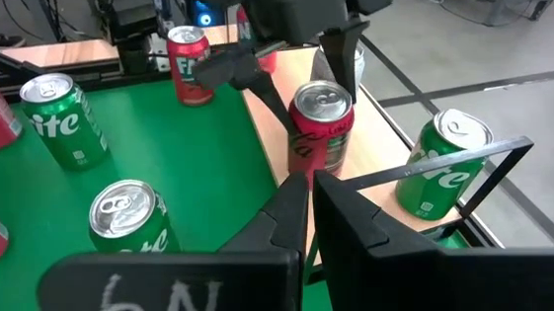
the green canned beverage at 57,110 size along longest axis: 129 millimetres
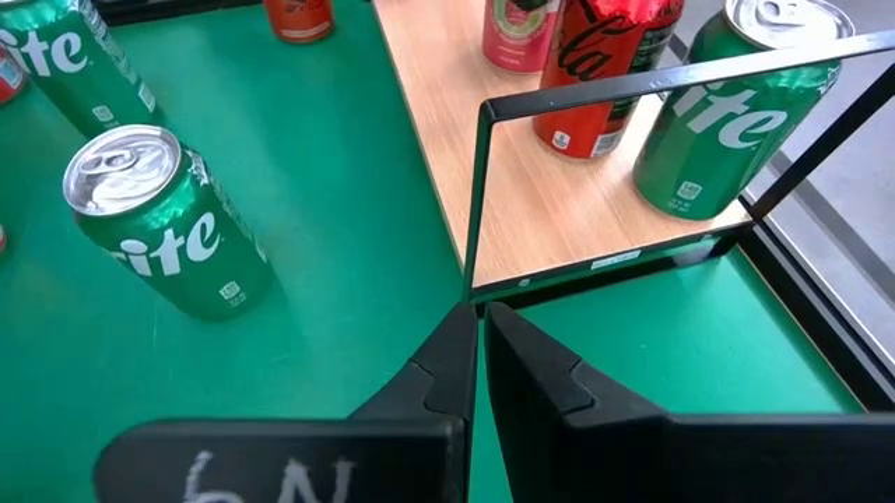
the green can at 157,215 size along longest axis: 128 millimetres
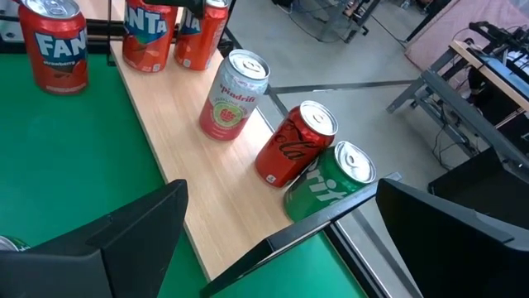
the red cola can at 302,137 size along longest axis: 128 millimetres
